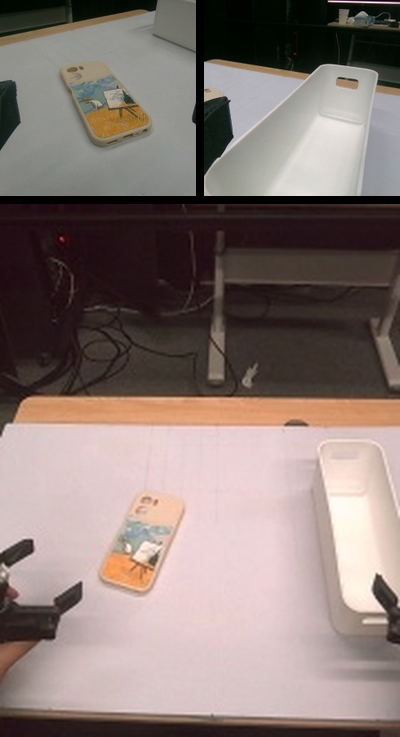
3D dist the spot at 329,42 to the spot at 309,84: 1.63 meters.
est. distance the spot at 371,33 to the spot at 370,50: 0.72 meters.
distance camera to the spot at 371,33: 1.07 meters.
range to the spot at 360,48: 1.77 meters.
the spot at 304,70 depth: 2.09 meters.
